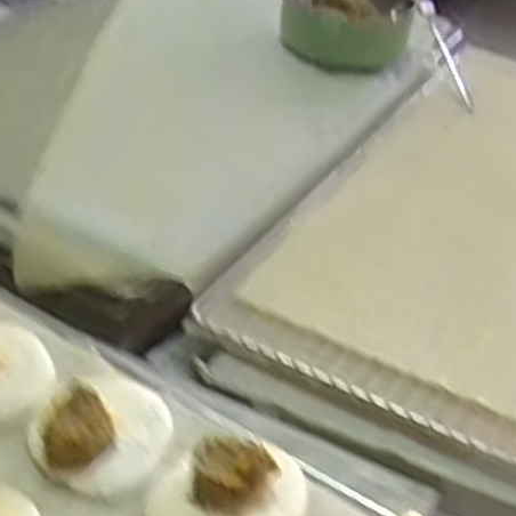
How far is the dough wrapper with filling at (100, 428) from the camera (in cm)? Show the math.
Edges: (27, 433), (173, 433)
Actual span ≈ 8.7 cm
Span in pixels = 173 - 27 = 146 px
Focal length ≈ 880 px
Depth = focal length · actual span / span in pixels = 880 · 8.7 / 146 = 52.4 cm
